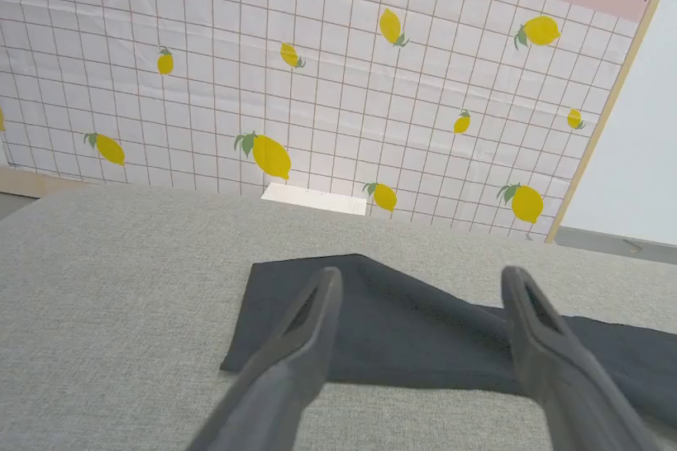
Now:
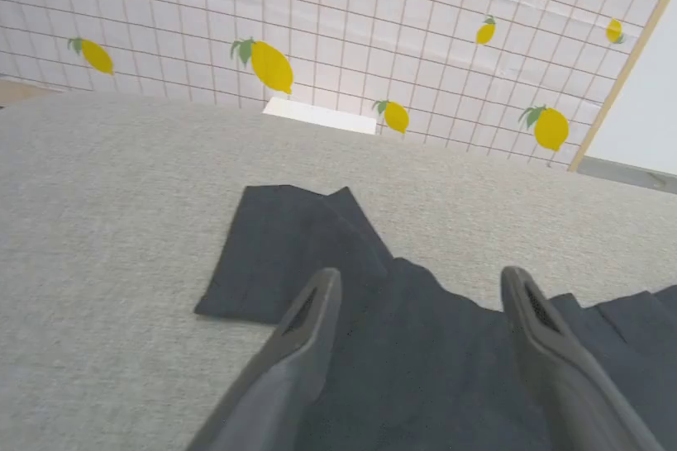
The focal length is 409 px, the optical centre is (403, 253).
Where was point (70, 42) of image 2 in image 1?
[86, 137]
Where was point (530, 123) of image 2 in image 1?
[507, 199]
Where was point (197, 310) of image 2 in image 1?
[221, 367]
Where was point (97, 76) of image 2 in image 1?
[108, 166]
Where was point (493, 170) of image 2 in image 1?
[469, 243]
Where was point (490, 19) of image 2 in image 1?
[465, 112]
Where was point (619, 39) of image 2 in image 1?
[579, 125]
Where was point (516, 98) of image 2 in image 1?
[492, 178]
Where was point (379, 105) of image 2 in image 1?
[369, 187]
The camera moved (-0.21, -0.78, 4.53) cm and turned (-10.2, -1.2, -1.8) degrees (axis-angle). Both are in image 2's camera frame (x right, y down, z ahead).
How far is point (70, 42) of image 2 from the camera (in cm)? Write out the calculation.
In image 1: (86, 137)
Lens distortion: too large to triangulate
Estimated depth ≈ 76.9 cm
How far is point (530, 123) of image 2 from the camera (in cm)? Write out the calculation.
In image 1: (507, 199)
Lens distortion: small
With the camera's turn undone = (507, 199) rotated by (10.2, 1.2, 1.8) degrees = (523, 125)
Shift in x = 523 - 530 = -7 px, too small to triangulate
Estimated depth ≈ 88.2 cm
